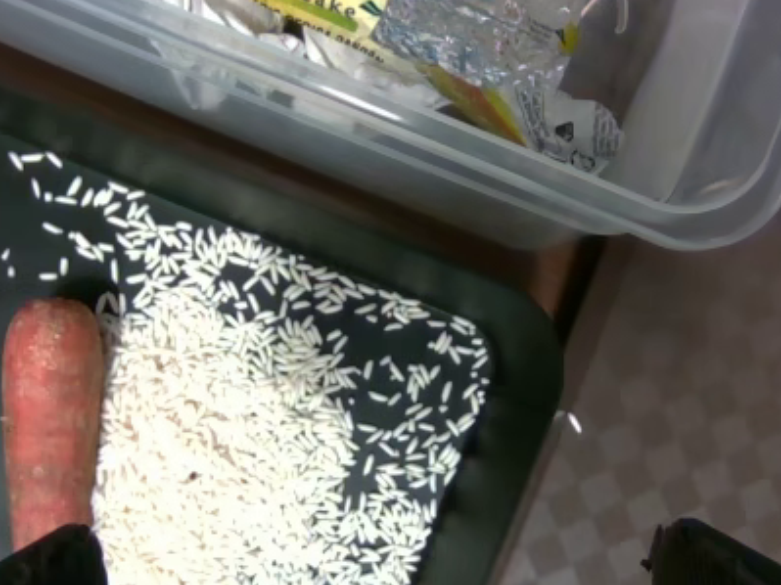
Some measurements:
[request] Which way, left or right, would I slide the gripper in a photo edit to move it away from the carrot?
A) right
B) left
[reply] A
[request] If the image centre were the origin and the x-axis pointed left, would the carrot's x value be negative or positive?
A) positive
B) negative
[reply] A
